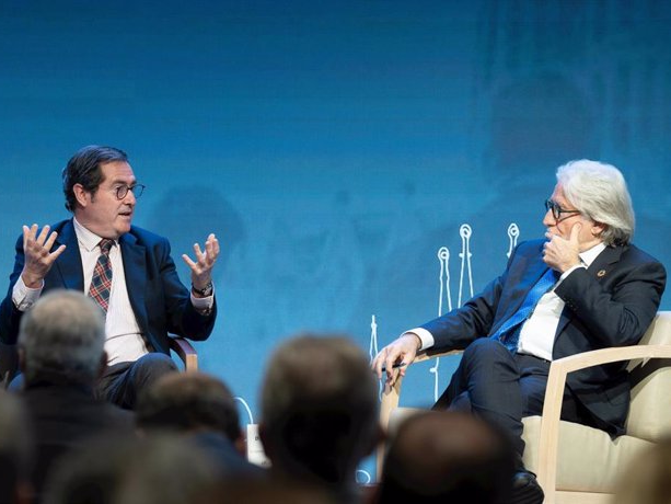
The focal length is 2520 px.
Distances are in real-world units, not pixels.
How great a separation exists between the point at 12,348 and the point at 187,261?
0.80m

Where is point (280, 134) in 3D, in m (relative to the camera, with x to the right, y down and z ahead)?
(-0.25, -0.53, 11.46)

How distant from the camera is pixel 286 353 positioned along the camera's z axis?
4.07 metres

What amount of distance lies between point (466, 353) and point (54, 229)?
1886 mm

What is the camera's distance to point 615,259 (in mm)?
8792

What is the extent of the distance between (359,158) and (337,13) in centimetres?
67

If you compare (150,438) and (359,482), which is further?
(359,482)

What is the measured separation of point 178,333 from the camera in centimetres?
949

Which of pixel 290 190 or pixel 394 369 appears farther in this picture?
pixel 290 190

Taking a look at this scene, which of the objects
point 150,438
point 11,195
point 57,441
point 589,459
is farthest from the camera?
point 11,195

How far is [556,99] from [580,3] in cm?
45

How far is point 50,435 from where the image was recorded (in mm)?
4764

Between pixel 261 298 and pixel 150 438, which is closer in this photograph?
pixel 150 438

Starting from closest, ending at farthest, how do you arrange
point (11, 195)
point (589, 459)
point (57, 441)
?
1. point (57, 441)
2. point (589, 459)
3. point (11, 195)

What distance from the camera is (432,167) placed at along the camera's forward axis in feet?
38.0

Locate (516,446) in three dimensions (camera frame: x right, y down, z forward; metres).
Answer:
(0.57, 0.61, 7.97)

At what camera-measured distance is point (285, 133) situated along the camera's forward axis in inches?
452

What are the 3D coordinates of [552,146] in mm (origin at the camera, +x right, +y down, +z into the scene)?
(996, -485, 11589)

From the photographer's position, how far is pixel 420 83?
1155 cm

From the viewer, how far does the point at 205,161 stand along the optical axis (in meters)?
11.3

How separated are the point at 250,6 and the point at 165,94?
0.57m

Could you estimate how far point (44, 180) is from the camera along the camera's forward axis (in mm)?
11051

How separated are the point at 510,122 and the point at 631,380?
303cm
